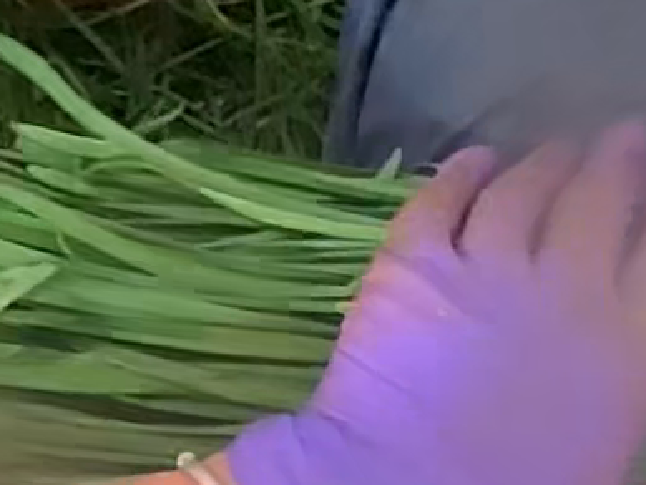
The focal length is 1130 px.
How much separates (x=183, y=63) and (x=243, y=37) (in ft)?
0.159

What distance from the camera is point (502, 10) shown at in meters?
0.415

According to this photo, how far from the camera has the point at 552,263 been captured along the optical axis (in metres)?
0.313

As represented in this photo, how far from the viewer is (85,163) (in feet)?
1.323

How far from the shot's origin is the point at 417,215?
32.6 centimetres

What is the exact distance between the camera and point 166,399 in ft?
1.152

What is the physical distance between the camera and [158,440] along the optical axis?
14.12 inches

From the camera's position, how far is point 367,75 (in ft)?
1.567

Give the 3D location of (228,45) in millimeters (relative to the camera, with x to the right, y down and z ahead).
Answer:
(-70, -144, 829)

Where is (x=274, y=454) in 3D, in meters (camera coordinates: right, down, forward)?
(-0.013, 0.055, 0.292)

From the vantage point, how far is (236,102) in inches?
30.98

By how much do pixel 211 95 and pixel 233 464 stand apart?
52.4 cm

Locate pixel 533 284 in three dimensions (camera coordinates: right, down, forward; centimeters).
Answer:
(5.6, 1.1, 30.8)

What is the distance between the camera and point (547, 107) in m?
0.390
